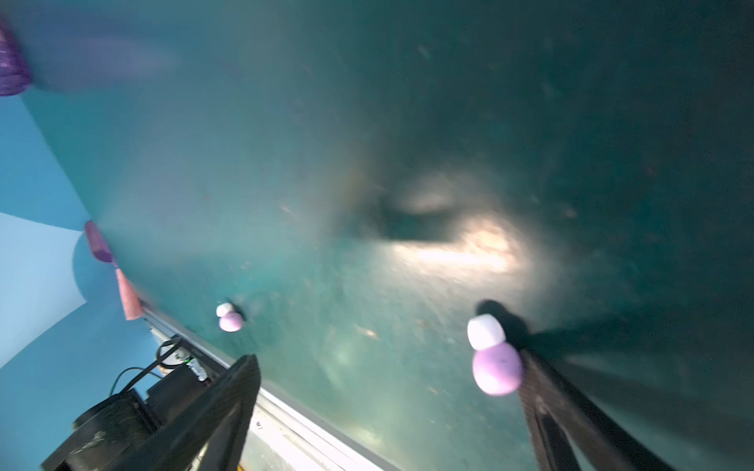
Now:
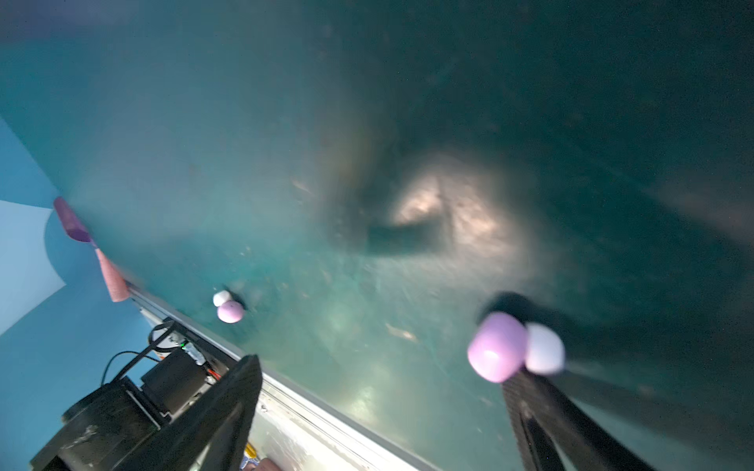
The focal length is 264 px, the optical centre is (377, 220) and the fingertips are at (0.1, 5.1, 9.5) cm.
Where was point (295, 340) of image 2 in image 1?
[286, 347]
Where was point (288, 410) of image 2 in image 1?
[280, 426]
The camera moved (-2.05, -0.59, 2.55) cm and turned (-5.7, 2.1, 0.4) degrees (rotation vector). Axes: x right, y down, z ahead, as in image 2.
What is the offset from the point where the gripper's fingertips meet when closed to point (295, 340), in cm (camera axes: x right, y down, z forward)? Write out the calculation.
In image 1: (286, 347)
Lens distortion: small
Without the rotation = (286, 347) rotated by (5.7, -2.1, -0.4) degrees = (280, 318)
Parallax in y = 318 − 340 = -22 px
Pixels from centre = 318 − 220 = 98 px
Depth = (focal length × move down − pixels from centre × move ahead) ÷ parallax = (264 × (-0.59) − 98 × 2.55) ÷ (-22) = (-155.76 − 249.9) ÷ (-22) = -405.66 ÷ (-22) = 18.4 cm
Right of the camera ≈ -5.8 cm
Down from the camera ≈ 7.8 cm
Offset = (right, down, depth) − fingertips = (-5.8, 7.8, 18.4) − (0.1, 5.1, 9.5) = (-5.9, 2.7, 8.9) cm
Between the fingers? no
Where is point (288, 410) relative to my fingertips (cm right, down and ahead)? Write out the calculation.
In image 1: (280, 426)
Lens distortion: small
Without the rotation = (280, 426) rotated by (5.7, -2.1, -0.4) degrees = (277, 390)
Parallax in y = 390 − 410 = -20 px
Pixels from centre = 390 − 220 = 170 px
Depth = (focal length × move down − pixels from centre × move ahead) ÷ parallax = (264 × (-0.59) − 170 × 2.55) ÷ (-20) = (-155.76 − 433.5) ÷ (-20) = -589.26 ÷ (-20) = 29.5 cm
Right of the camera ≈ -10.0 cm
Down from the camera ≈ 19.9 cm
Offset = (right, down, depth) − fingertips = (-10.0, 19.9, 29.5) − (0.1, 5.1, 9.5) = (-10.1, 14.8, 20.0) cm
Between the fingers? no
